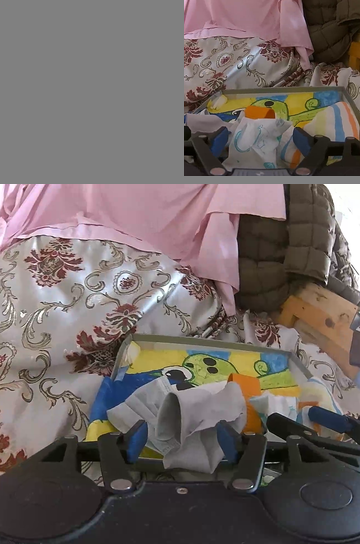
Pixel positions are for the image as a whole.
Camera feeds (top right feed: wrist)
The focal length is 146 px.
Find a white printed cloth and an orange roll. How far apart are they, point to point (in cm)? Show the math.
White printed cloth: at (259, 138), depth ≈ 15.6 cm
Orange roll: at (260, 112), depth ≈ 22.6 cm
Offset across the image ≈ 2.0 cm
Depth offset = 22.6 - 15.6 = 7.0 cm
Distance = sqrt(offset across the image^2 + depth offset^2) = sqrt(2.0^2 + 7.0^2) = 7.3 cm
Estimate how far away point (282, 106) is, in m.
0.35
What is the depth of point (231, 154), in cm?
15.3
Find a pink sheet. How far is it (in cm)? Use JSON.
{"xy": [227, 1], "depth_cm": 74.8}
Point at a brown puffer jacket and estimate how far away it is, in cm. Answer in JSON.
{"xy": [343, 3], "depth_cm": 36.4}
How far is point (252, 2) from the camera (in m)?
0.76
